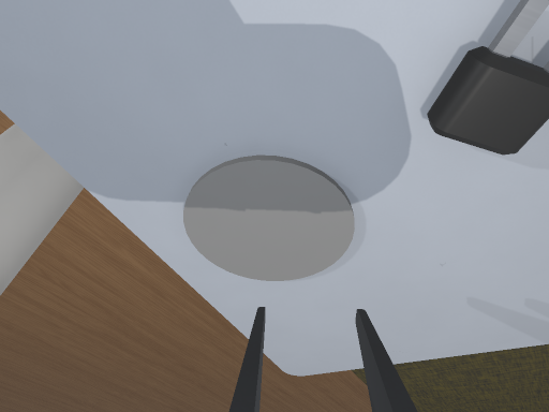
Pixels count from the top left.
Please check if the fingers are aligned to the coaster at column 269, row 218 within 4 cm. Yes or no?
Yes

How much lateral travel brings the tool tip in line with the plug? Tell me briefly.
Estimate: 6.0 cm right.

Forward gap along the gripper's axis between gripper tips and the plug? Tell me briefly.
2.9 cm ahead.

